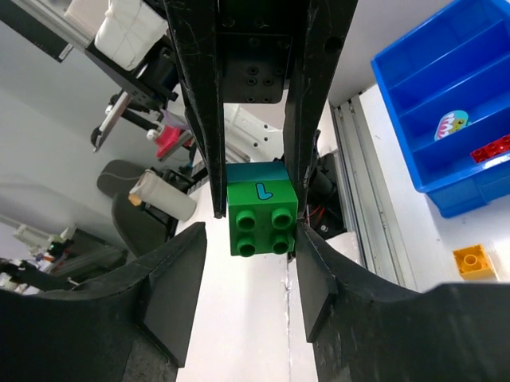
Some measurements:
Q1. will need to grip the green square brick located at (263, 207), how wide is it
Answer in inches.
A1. About 1.2 in.

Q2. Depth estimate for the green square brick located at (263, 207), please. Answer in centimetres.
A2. About 13.9 cm.

